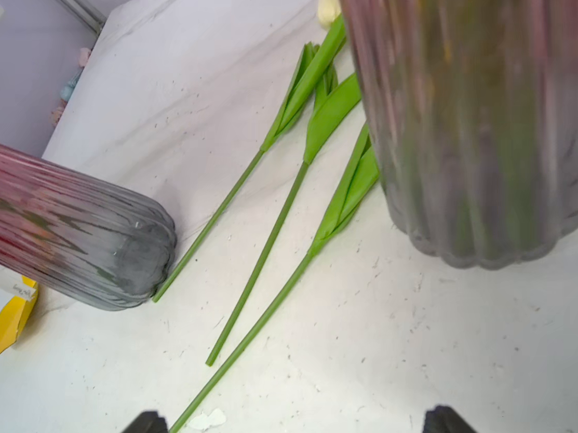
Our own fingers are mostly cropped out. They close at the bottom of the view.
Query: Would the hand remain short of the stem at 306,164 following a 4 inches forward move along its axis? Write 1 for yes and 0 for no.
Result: 1
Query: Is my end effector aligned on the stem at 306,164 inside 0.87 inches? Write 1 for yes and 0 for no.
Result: 1
